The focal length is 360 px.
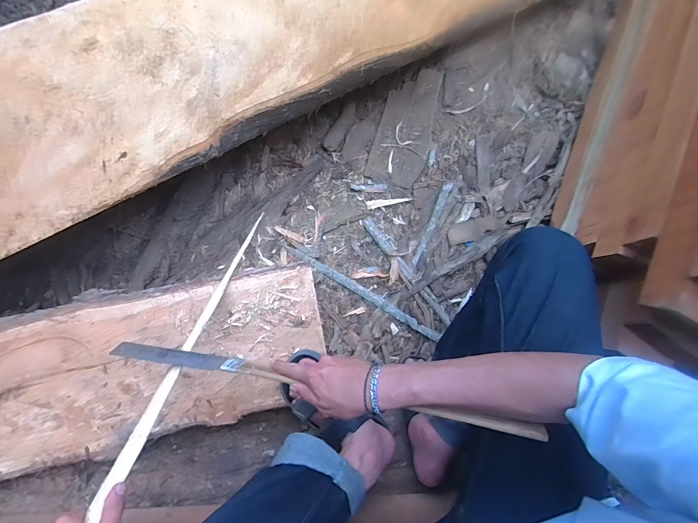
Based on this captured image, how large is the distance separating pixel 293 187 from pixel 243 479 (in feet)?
2.14

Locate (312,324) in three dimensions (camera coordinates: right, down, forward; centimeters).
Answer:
(-7.2, 12.3, 70.4)

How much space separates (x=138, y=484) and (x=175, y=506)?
8.9 cm

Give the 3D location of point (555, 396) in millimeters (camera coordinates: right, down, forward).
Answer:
(213, 139, 372)

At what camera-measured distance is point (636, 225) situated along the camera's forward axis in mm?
604

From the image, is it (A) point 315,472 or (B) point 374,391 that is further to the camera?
(A) point 315,472

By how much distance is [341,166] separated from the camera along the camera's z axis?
97.3 centimetres

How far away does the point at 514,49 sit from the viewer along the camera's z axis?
1.03 metres

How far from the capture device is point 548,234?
1.727 feet

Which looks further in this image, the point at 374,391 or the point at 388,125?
the point at 388,125

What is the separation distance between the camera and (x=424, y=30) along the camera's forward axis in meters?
0.78

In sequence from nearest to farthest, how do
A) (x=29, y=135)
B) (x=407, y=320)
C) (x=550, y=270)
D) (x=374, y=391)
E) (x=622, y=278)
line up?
(x=374, y=391) < (x=550, y=270) < (x=29, y=135) < (x=622, y=278) < (x=407, y=320)

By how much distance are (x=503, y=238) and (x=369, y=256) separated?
1.127ft

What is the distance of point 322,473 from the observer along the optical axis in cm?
52.8

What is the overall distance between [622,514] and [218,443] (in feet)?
2.18

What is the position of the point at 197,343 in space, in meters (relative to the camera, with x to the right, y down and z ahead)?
(-0.279, 0.152, 0.667)

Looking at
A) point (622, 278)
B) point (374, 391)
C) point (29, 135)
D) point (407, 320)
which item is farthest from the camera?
point (407, 320)

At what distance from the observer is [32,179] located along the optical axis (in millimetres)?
583

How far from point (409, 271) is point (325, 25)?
56.9cm

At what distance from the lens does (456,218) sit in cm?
95.0

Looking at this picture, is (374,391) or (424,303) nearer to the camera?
(374,391)

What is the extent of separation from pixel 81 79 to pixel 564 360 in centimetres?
77.9

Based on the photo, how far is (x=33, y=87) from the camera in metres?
0.55
